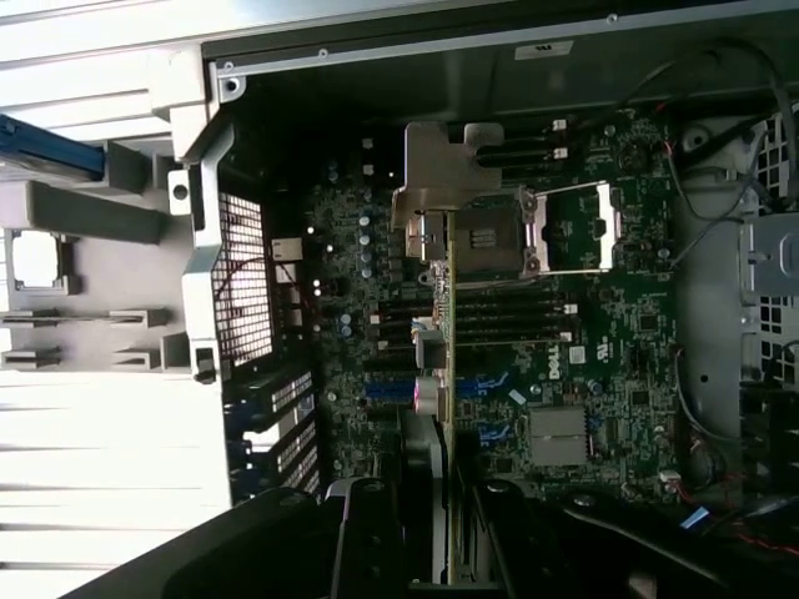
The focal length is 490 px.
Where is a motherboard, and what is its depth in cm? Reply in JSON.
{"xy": [528, 331], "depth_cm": 38.0}
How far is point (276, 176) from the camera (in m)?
0.39
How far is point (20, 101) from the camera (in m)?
0.45
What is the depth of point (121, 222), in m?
0.39
